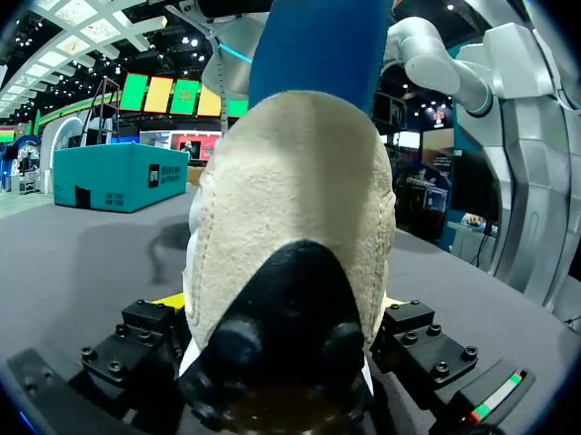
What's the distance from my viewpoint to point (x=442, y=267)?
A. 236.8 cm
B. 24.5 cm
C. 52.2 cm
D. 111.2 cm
B. 24.5 cm
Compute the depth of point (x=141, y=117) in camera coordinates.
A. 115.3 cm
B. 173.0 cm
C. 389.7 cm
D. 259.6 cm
C. 389.7 cm
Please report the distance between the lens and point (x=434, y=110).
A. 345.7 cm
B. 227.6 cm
A. 345.7 cm
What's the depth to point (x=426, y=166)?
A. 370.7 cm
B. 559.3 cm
A. 370.7 cm
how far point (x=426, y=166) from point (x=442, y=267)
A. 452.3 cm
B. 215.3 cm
A. 452.3 cm
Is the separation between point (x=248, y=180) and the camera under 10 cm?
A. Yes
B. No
A. Yes
